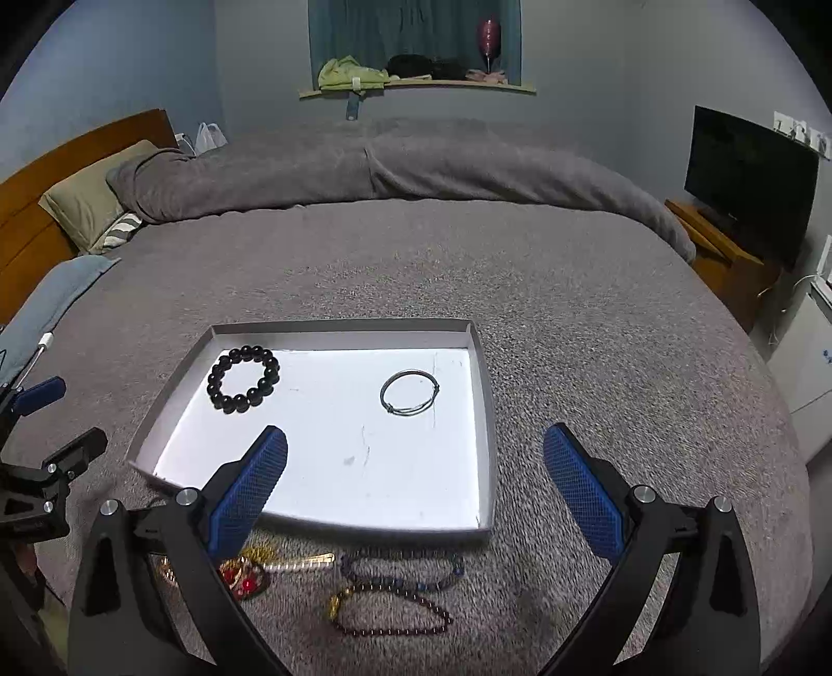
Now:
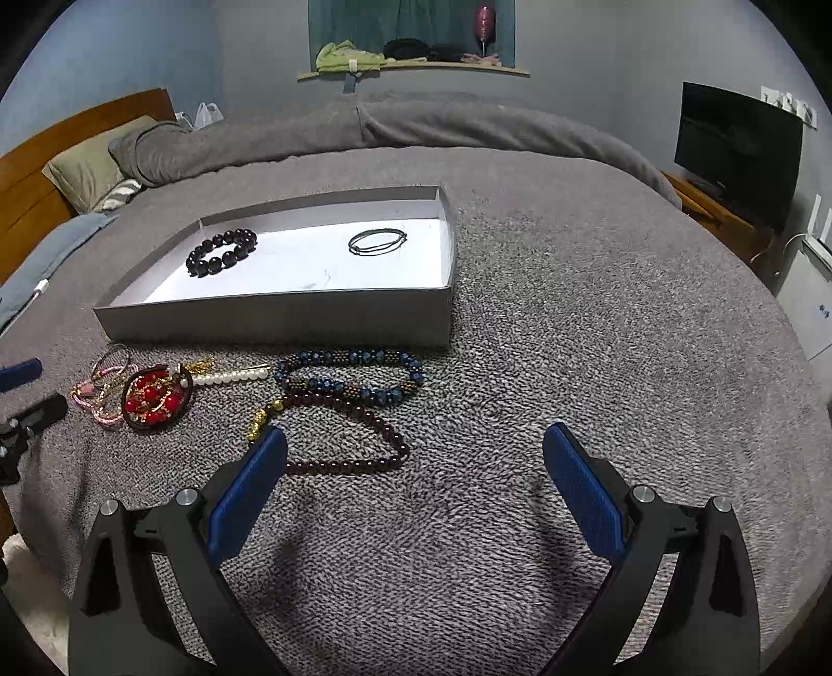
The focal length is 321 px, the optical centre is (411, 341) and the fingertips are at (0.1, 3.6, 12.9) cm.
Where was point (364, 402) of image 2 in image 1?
[418, 590]
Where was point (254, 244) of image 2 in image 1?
[277, 372]
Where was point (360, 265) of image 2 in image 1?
[395, 430]
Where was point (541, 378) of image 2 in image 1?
[554, 566]
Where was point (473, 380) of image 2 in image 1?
[503, 571]
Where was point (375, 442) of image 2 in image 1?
[428, 615]
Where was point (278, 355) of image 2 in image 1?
[338, 545]
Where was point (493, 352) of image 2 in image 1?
[520, 546]
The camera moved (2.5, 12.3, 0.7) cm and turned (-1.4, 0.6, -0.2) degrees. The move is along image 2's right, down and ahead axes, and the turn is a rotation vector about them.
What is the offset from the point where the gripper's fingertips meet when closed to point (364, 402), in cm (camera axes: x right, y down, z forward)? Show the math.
Same point in image 1: (418, 590)
Lens distortion: too large to triangulate
Depth ~ 15.3 cm
Right of the camera = (x - centre x) * depth / focal length = (364 - 411) * 15.3 / 321 = -2.2 cm
Down from the camera = (y - centre y) * depth / focal length = (402 - 341) * 15.3 / 321 = 2.9 cm
From the fingertips = (right, down, depth) - fingertips = (-2.2, 2.9, 15.3) - (0.1, 3.6, 12.9) = (-2.3, -0.7, 2.4) cm
Would the fingertips close on that exact spot? no
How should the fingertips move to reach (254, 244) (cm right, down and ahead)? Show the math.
Same point in image 1: (277, 372)
Lens distortion: too large to triangulate
Depth ~ 29.1 cm
Right of the camera ~ -16.2 cm
Down from the camera ~ -9.9 cm
From the fingertips = (right, down, depth) - fingertips = (-16.2, -9.9, 29.1) - (0.1, 3.6, 12.9) = (-16.3, -13.5, 16.2) cm
Would the fingertips close on that exact spot? no
